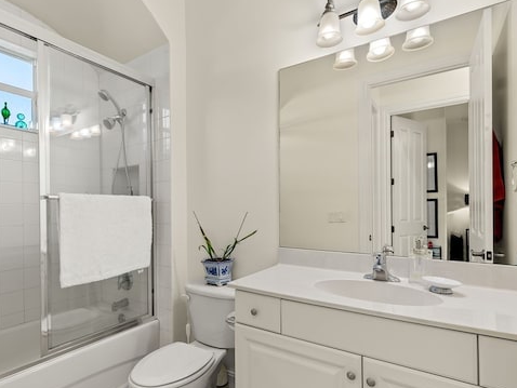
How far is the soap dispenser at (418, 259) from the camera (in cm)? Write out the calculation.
Edges: (421, 236), (417, 282)
Actual span: about 18.4 cm
Apparent span = sqrt((421 - 417)^2 + (282 - 236)^2) = 46 px
Focal length: about 310 px
Distance = focal length * actual span / apparent span = 310 * 18.4 / 46 = 124.0 cm
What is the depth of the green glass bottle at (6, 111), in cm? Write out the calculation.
Edges: (3, 104), (8, 123)
Actual span: about 13.0 cm
Apparent span = sqrt((8 - 3)^2 + (123 - 104)^2) = 20 px
Distance = focal length * actual span / apparent span = 310 * 13.0 / 20 = 201.5 cm
